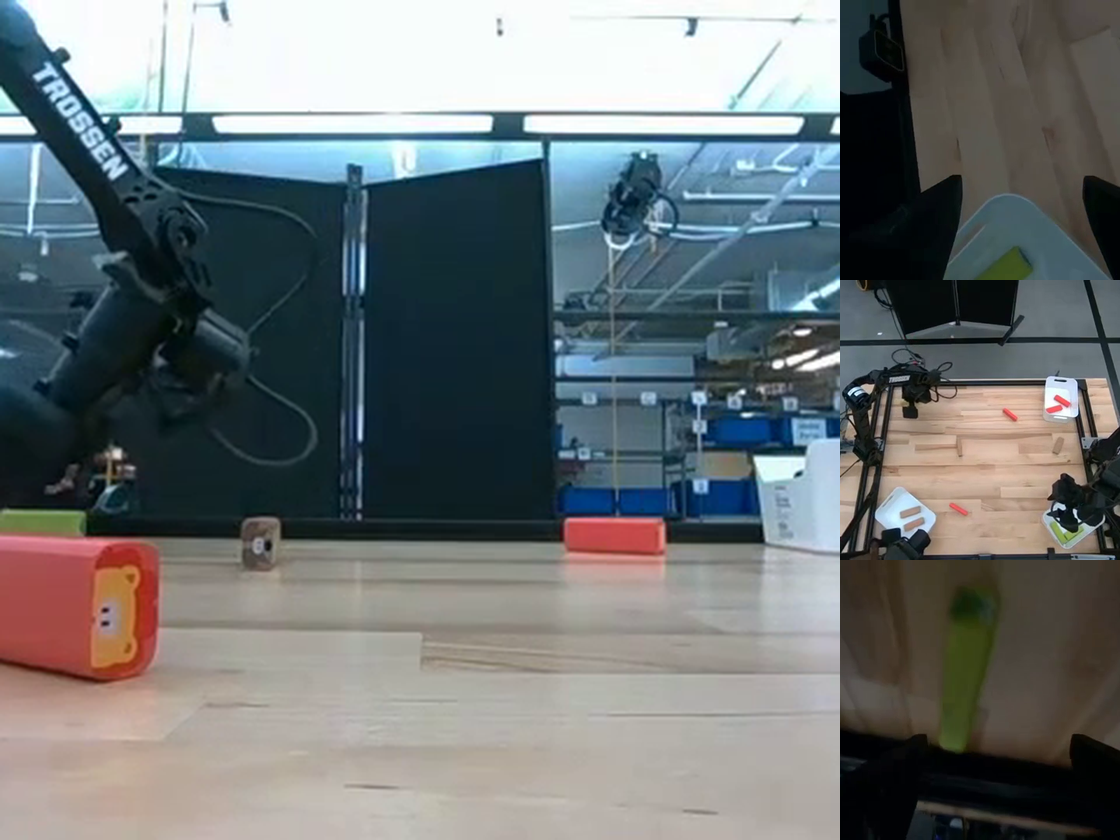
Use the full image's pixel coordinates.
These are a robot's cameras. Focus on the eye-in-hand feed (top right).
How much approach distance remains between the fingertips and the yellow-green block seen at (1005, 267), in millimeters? ~78 mm
